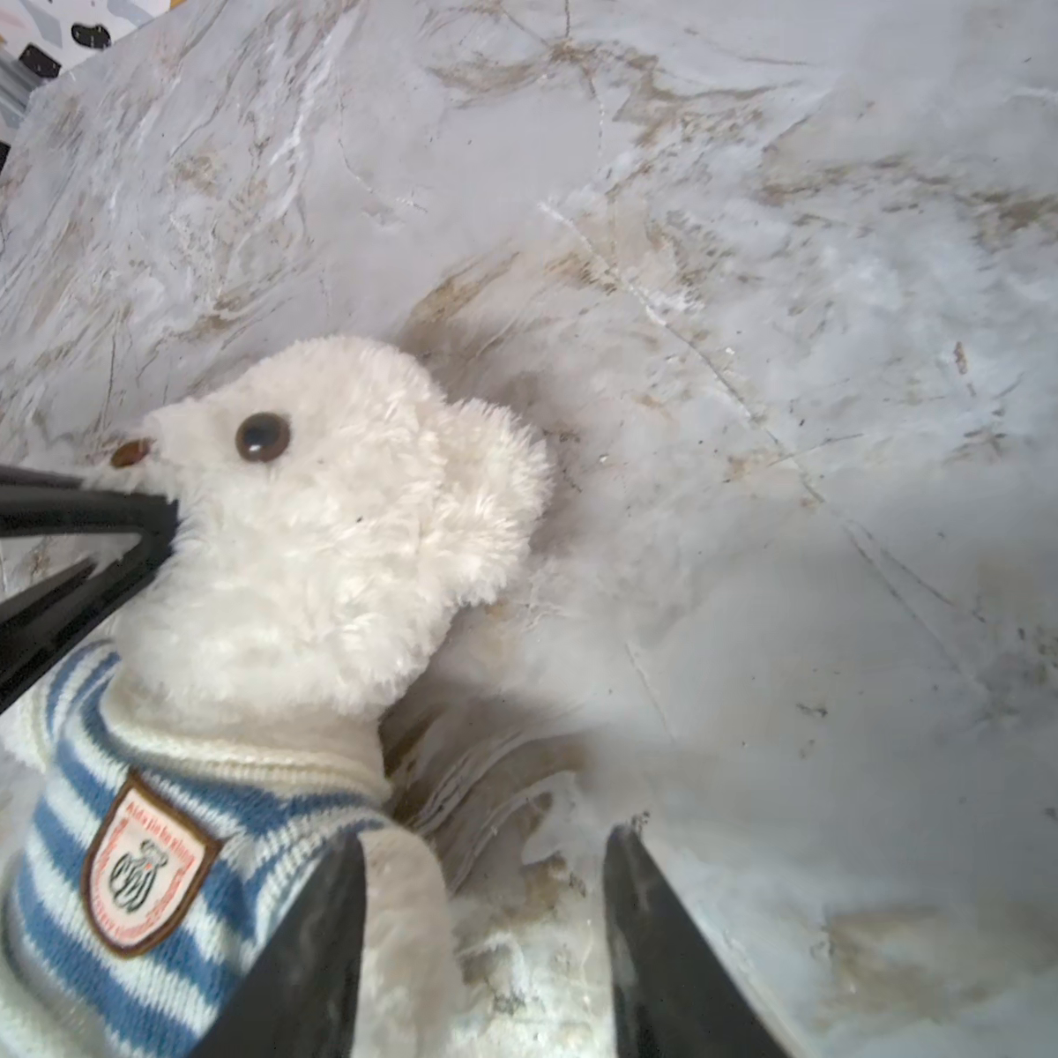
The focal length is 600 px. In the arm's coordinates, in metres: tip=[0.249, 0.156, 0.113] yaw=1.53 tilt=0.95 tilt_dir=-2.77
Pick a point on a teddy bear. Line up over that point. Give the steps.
Teddy bear: pixel (348, 549)
Going straight down, the gripper lands at: (640, 818)
Offset right in the image ≈ -0.062 m
Offset up in the image ≈ 0.070 m
Image right, in the arm's axes = (cos(yaw), sin(yaw)) = (cos(1.53), sin(1.53)) = (0.041, 0.999)
Image up, in the arm's axes = (-sin(yaw), cos(yaw)) = (-0.999, 0.041)
Move = offset right * image right + offset up * image up = -0.062 * (0.041, 0.999) + 0.070 * (-0.999, 0.041) = (-0.072, -0.059) m
New position = tip + move = (0.249, 0.156) + (-0.072, -0.059) = (0.177, 0.097) m
Distance to move = sqrt((-0.072)^2 + (-0.059)^2) = 0.093 m
Lined up before moving (within 0.02 m)? 0.093 >= 0.02, so no
